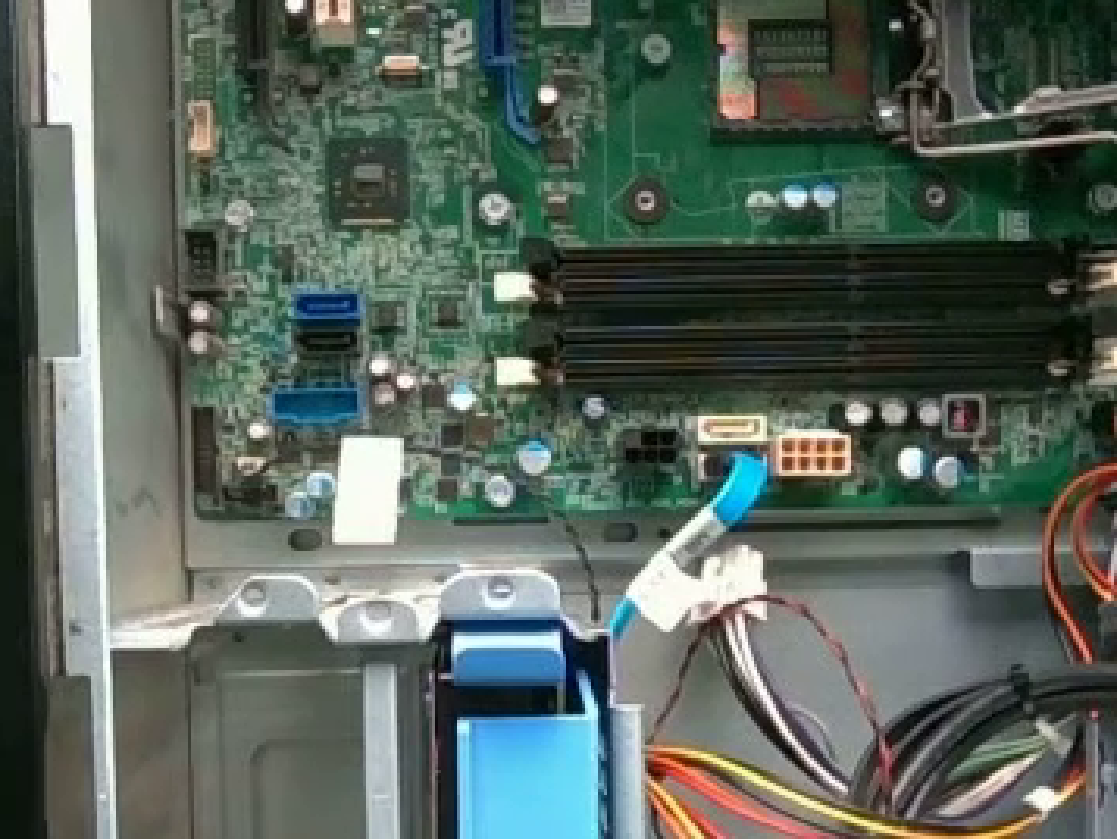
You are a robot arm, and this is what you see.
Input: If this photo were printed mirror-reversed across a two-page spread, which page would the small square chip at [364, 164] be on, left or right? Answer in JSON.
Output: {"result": "right"}
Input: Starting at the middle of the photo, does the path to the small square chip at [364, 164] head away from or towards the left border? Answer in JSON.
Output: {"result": "towards"}
